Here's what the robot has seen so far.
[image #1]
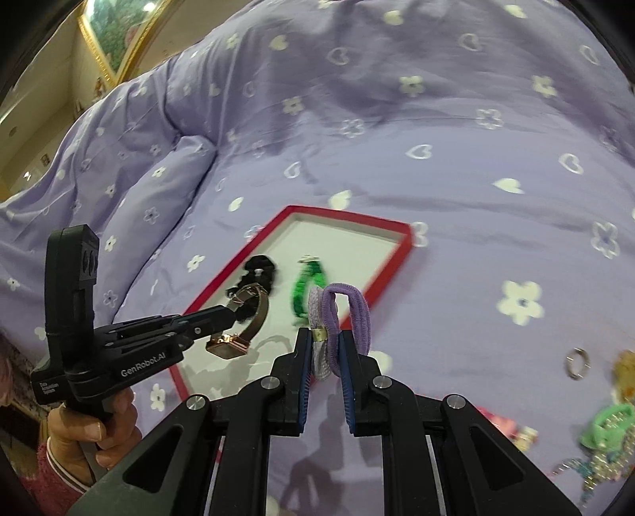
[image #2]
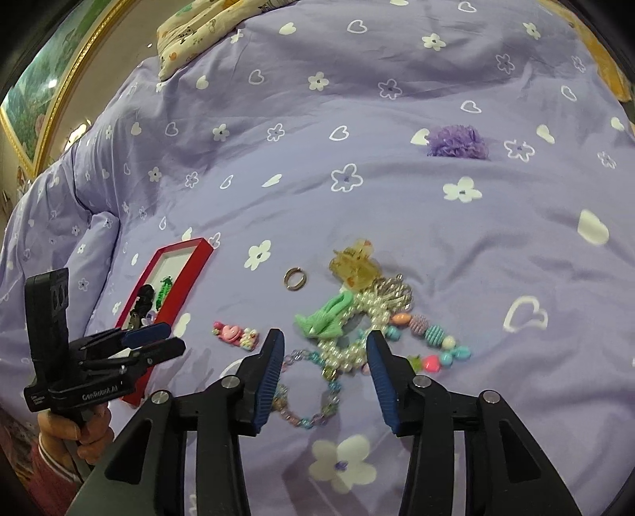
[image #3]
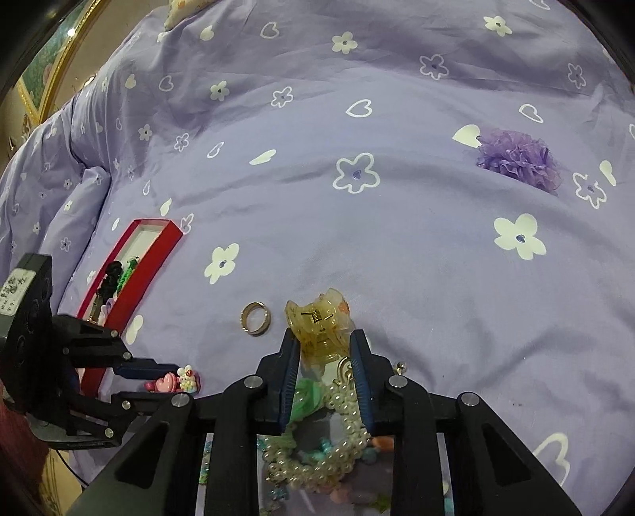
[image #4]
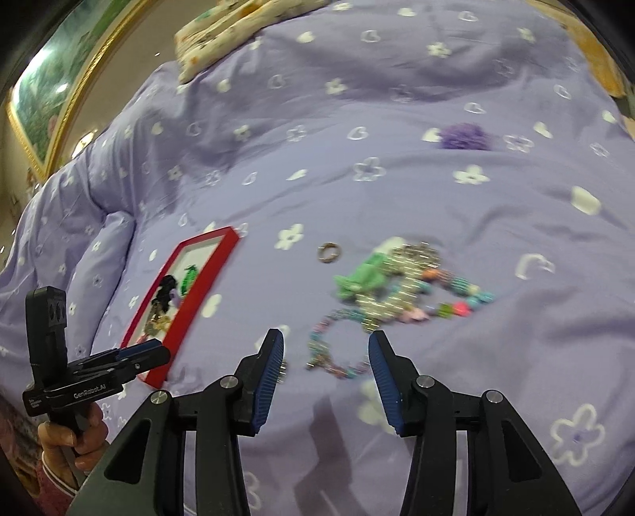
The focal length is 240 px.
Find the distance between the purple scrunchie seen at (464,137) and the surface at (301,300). about 0.296 m
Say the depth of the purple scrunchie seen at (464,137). about 0.248 m
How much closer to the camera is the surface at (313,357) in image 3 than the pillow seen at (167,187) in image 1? 0.425 m
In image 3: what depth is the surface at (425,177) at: about 0.173 m
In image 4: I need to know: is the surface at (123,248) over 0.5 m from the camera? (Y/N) Y
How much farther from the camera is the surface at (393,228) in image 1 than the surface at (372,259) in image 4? 0.041 m
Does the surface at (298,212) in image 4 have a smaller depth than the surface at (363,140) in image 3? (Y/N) N
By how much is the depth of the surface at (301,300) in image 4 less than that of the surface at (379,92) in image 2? 0.108 m
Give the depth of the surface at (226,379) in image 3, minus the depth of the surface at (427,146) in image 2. -0.134 m
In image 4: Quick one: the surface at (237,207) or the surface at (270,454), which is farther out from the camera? the surface at (237,207)
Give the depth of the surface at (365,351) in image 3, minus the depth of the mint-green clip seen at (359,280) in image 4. -0.103 m
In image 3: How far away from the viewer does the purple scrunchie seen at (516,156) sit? about 0.130 m
